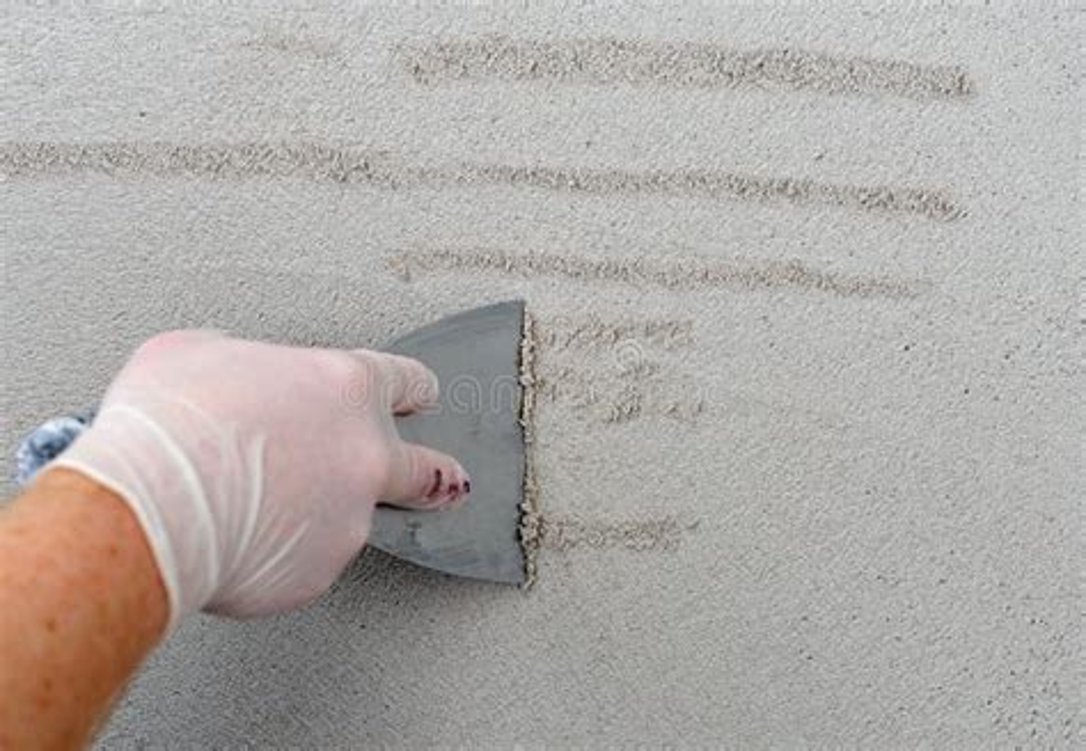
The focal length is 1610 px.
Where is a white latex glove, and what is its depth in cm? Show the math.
Location: (260, 461)
Opposite edges: (58, 465), (447, 456)
Size in the image = √((447 - 58)² + (465 - 456)²) = 389 px
Physical size ≈ 12.4 cm
Depth = focal length × physical size / size in the image = 1610 × 12.4 / 389 = 51.3 cm
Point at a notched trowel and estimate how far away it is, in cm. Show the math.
Location: (452, 429)
Opposite edges: (17, 456), (530, 438)
Size in the image = √((530 - 17)² + (456 - 438)²) = 513 px
Physical size ≈ 20.1 cm
Depth = focal length × physical size / size in the image = 1610 × 20.1 / 513 = 63.1 cm
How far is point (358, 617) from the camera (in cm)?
63.1
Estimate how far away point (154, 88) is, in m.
0.662
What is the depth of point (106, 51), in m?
0.664
